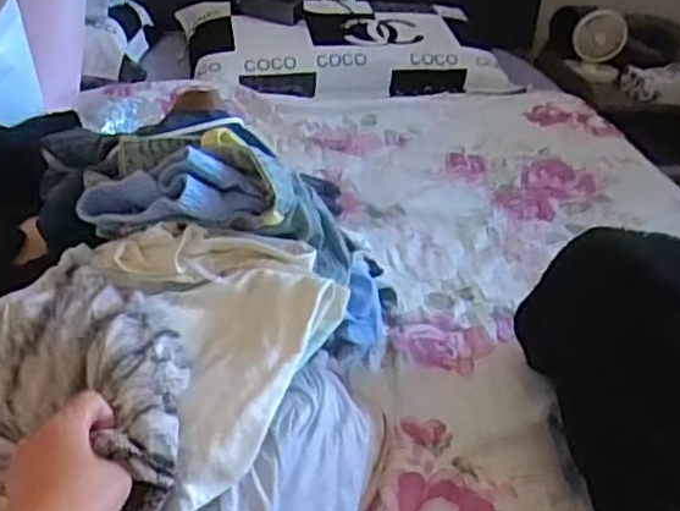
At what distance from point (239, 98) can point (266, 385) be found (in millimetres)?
838

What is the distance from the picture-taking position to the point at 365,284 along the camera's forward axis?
30.58 inches

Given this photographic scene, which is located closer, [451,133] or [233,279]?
[233,279]

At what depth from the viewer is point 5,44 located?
91.7cm

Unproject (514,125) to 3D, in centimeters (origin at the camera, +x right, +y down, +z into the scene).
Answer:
(30.2, -22.6, 135.8)

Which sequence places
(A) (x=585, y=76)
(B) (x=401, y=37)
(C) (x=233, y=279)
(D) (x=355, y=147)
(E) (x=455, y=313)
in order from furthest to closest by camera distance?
(A) (x=585, y=76), (B) (x=401, y=37), (D) (x=355, y=147), (E) (x=455, y=313), (C) (x=233, y=279)

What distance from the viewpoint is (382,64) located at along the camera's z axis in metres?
1.445

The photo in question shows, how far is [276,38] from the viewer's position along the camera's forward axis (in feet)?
4.705

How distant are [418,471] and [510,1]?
4.686 ft

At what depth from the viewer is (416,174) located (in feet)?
3.869

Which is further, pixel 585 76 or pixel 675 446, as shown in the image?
pixel 585 76

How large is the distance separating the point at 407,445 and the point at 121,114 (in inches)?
23.75

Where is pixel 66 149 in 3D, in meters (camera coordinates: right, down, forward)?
(-0.315, -0.122, 0.853)

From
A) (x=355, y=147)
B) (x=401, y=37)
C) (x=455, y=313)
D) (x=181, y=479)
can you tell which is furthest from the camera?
(x=401, y=37)

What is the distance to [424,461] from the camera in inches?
26.97

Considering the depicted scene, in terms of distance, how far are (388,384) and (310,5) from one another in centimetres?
102.4

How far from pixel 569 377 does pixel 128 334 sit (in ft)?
1.207

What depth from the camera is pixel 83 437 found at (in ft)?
1.485

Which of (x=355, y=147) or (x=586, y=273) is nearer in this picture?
(x=586, y=273)

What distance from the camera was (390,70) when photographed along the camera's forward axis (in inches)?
56.88

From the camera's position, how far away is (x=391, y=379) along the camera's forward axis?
77.8cm

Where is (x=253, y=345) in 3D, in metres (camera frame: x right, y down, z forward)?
(-0.068, 0.071, 0.596)

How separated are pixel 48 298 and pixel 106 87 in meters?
0.777
